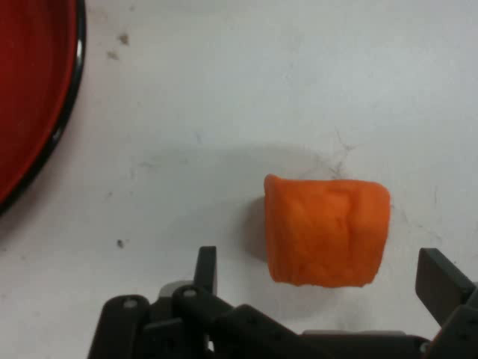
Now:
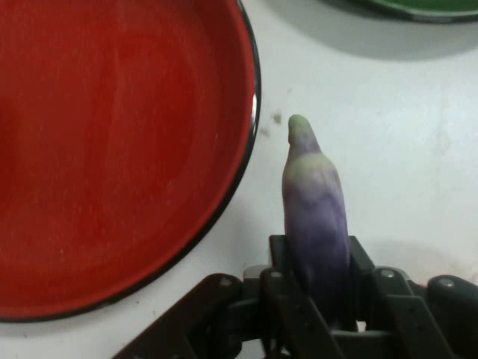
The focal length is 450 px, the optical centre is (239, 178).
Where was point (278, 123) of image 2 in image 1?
[126, 43]
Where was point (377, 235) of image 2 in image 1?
[239, 143]
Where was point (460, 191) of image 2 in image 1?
[317, 87]
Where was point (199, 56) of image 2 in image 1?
out of view
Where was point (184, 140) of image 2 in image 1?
[26, 74]
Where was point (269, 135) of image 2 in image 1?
[117, 58]
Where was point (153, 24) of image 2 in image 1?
out of view
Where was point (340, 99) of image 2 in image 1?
[188, 10]
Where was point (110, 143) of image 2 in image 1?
out of view
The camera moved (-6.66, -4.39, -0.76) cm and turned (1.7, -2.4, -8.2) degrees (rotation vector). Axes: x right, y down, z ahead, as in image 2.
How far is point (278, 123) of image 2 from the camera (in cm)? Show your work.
Same point in image 1: (126, 43)
Lens distortion: small
Corrected for the turn = (126, 43) rotated by (-1.7, 2.4, 8.2) degrees = (166, 45)
Parallax in x = 166 − 278 = -112 px
Pixels from centre = 166 − 239 = -73 px
Depth = (focal length × move right − pixels from centre × move ahead) ÷ parallax = (450 × (-6.66) − (-73) × (-0.76)) ÷ (-112) = (-2997 − 55.48) ÷ (-112) = -3052.48 ÷ (-112) = 27.3 cm
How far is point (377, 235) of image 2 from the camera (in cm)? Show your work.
Same point in image 1: (239, 143)
Lens distortion: small
Corrected for the turn = (239, 143) rotated by (-1.7, 2.4, 8.2) degrees = (262, 158)
Parallax in x = 262 − 377 = -115 px
Pixels from centre = 262 − 239 = 23 px
Depth = (focal length × move right − pixels from centre × move ahead) ÷ parallax = (450 × (-6.66) − 23 × (-0.76)) ÷ (-115) = (-2997 − (-17.48)) ÷ (-115) = -2979.52 ÷ (-115) = 25.9 cm
